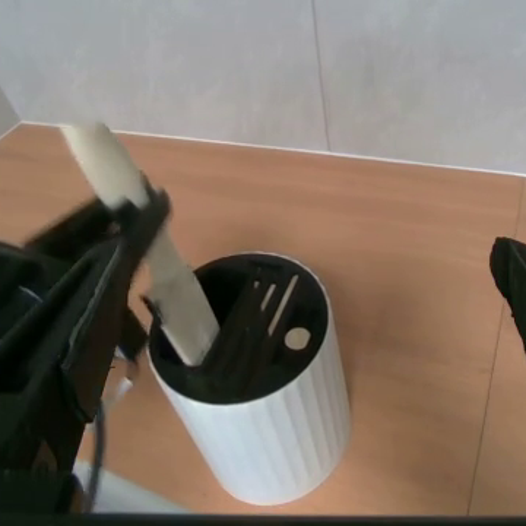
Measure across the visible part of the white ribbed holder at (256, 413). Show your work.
Actual span ~ 14.3 cm
Edge pixels: (198, 447), (341, 365)
Span in pixels = sqrt((341 - 198)**2 + (447 - 365)**2) = 165 px
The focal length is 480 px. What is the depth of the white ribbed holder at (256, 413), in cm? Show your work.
Depth = focal length * actual span / span in pixels = 480 * 14.3 / 165 = 41.6 cm
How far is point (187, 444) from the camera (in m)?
0.527
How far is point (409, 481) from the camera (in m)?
0.463
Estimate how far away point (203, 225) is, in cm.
78.8
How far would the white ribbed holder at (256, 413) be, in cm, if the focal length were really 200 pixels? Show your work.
Depth = focal length * actual span / span in pixels = 200 * 14.3 / 165 = 17.3 cm
